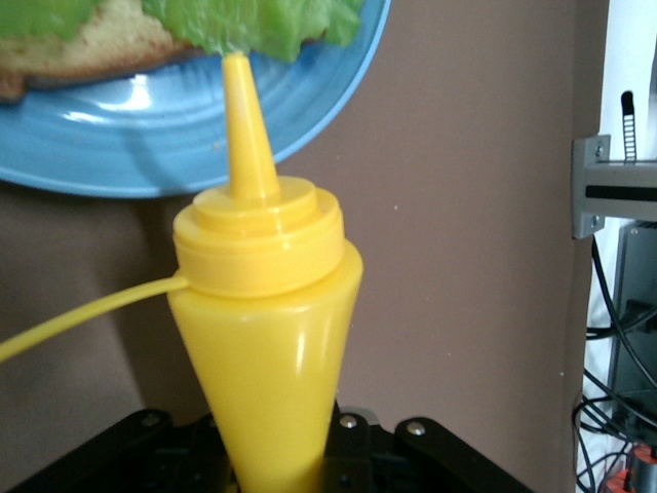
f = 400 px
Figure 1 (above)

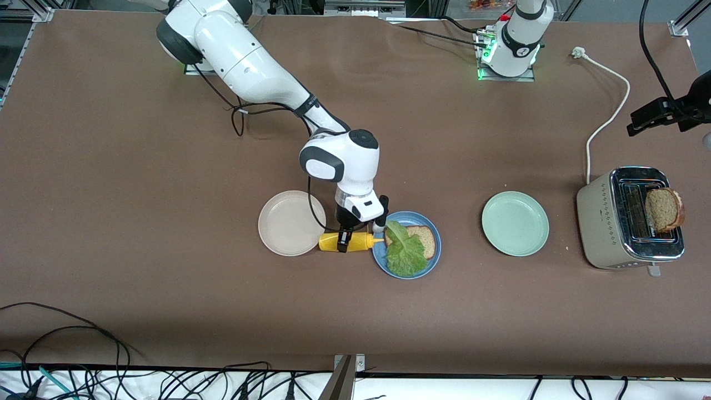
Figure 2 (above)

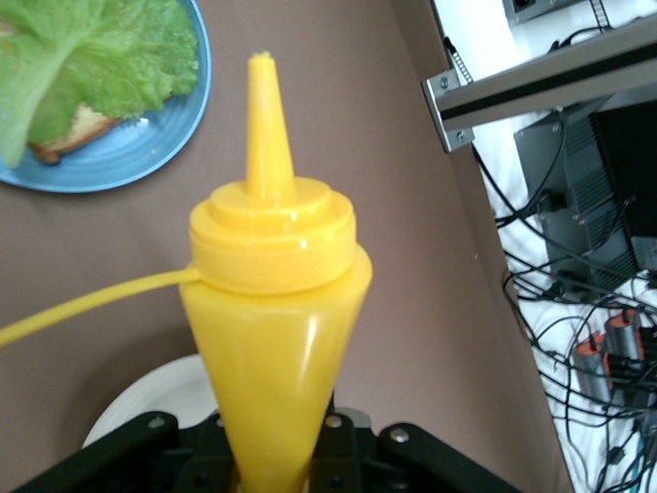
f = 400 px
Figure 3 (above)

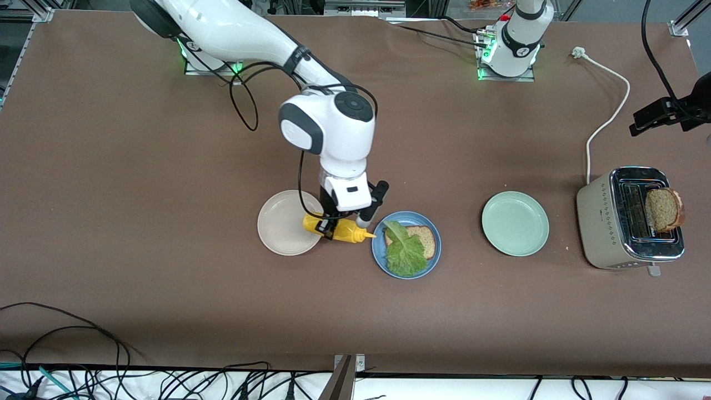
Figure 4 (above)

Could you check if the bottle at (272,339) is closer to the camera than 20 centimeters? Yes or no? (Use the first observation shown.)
Yes.

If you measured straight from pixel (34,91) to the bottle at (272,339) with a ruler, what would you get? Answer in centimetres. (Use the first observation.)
11 centimeters.

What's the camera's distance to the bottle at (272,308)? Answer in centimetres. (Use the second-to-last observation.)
8 centimeters.

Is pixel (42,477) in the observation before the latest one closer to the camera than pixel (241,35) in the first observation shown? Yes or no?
Yes.

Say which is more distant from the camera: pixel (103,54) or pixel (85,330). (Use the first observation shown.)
Pixel (85,330).

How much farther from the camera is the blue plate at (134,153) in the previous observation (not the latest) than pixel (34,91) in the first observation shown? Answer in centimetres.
18 centimeters.

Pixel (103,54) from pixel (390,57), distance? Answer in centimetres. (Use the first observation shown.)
13 centimeters.

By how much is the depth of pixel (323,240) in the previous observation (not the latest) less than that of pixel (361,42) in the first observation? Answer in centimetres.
8 centimeters.

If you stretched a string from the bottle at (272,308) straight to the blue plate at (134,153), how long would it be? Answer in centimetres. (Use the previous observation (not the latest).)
28 centimeters.

